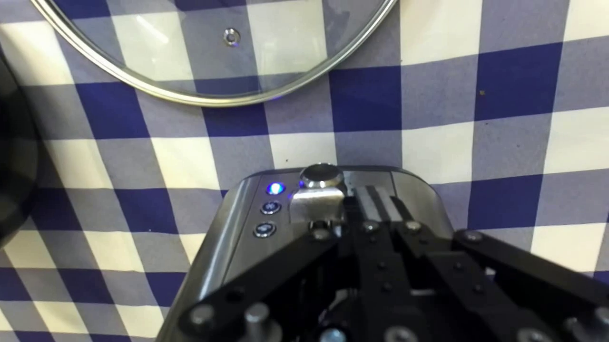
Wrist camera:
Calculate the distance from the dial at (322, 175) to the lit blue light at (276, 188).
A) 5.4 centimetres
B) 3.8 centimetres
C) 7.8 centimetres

B)

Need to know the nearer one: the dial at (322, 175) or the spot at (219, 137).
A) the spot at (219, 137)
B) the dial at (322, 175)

B)

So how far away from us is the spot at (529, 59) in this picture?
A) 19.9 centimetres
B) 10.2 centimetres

A)

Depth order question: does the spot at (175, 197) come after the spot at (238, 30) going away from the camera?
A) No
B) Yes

B)

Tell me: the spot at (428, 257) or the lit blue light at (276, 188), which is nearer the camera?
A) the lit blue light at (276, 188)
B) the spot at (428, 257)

B)

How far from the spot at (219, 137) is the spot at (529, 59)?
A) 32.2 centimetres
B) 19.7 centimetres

B)

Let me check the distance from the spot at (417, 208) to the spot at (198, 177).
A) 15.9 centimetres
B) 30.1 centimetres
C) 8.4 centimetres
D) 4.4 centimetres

A)

